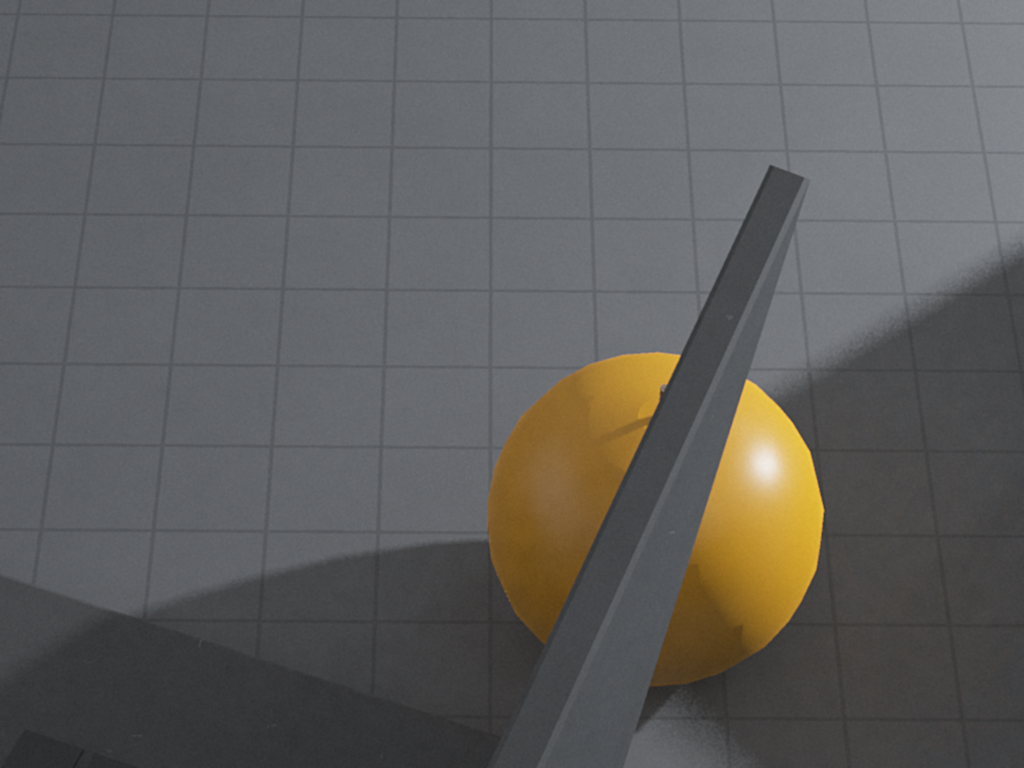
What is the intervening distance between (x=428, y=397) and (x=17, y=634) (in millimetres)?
138

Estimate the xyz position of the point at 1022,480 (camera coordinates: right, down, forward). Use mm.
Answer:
(139, 26, 763)

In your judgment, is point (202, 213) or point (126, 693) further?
point (202, 213)

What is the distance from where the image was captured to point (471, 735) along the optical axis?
69.0cm

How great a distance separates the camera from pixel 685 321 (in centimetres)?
80.1

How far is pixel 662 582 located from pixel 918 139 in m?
0.337

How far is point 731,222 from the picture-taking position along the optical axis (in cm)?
82.8

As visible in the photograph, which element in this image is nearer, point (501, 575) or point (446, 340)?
point (501, 575)

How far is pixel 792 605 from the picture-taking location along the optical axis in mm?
688

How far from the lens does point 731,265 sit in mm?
504

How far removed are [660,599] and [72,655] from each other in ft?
0.651

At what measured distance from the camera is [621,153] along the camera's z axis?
2.780ft

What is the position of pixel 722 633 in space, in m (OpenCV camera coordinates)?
(0.050, 0.060, 0.674)

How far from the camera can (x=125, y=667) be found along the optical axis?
0.702 metres

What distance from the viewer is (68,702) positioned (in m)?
0.694

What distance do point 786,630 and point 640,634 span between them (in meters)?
0.189

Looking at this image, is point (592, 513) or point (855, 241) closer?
point (592, 513)

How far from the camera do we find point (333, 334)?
2.610ft

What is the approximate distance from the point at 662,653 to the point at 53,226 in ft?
0.825

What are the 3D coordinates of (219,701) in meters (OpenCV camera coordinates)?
(-0.072, 0.079, 0.695)

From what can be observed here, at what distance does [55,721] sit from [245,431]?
0.372ft
